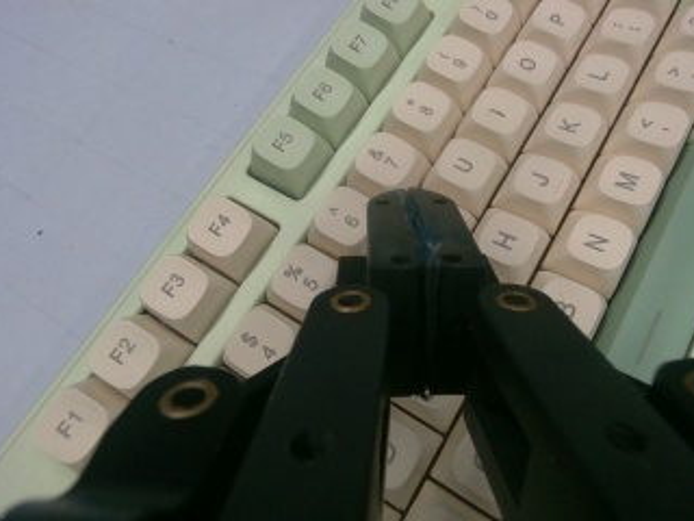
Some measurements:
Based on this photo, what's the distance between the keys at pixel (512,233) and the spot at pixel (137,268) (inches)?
5.1
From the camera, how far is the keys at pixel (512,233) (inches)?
4.4
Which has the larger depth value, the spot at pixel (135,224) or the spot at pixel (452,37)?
spot at pixel (135,224)
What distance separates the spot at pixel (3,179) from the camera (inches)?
8.1
